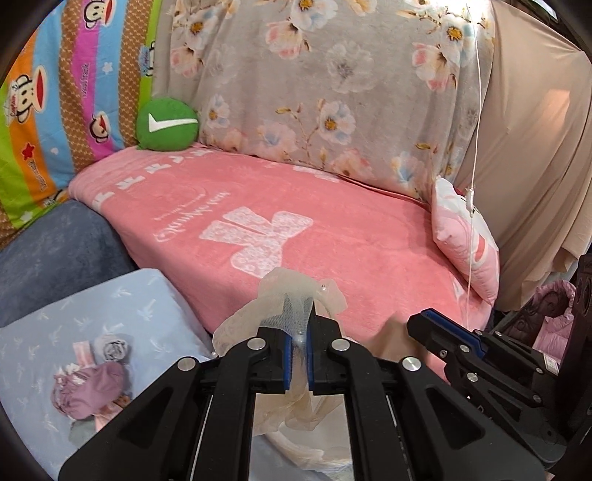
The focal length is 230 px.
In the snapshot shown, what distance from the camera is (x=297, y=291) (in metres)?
0.116

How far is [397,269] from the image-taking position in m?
0.536

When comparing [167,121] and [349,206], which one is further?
[167,121]

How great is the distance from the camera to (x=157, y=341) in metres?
0.318

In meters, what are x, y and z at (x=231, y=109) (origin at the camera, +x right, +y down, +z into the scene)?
(-0.319, -0.608, 0.884)

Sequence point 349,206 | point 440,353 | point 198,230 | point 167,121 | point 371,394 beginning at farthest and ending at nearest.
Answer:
point 167,121 > point 349,206 > point 198,230 > point 440,353 > point 371,394

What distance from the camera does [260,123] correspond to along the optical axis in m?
0.893

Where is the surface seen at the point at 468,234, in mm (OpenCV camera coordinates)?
(479, -20, 521)

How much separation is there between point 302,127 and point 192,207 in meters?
0.550

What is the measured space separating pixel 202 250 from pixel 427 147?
83.8cm

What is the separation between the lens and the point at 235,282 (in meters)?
0.428

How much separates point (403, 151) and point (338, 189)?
30.3cm

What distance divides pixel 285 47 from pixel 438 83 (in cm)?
59.6

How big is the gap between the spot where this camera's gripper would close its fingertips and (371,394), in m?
0.081

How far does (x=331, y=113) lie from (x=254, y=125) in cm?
35.9

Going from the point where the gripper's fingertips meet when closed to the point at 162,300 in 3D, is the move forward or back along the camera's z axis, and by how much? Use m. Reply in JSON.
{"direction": "forward", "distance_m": 0.260}

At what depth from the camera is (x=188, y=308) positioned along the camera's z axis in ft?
1.490

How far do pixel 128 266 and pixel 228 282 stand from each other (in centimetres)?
54.7

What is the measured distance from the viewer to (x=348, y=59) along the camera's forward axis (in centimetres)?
62.1

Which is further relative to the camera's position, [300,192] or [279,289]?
[300,192]

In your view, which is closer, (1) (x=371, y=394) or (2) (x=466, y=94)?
(1) (x=371, y=394)

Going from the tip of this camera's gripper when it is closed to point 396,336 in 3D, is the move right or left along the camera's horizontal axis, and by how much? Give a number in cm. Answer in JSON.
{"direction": "right", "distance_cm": 7.2}

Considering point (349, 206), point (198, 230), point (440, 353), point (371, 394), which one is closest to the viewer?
point (371, 394)

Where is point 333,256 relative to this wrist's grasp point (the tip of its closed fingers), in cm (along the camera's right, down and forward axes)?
(7.6, 0.0, 40.7)

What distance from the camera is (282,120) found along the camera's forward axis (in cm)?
85.7

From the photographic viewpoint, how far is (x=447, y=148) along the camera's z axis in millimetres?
683

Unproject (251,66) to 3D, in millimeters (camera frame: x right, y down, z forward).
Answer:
(-211, -738, 729)
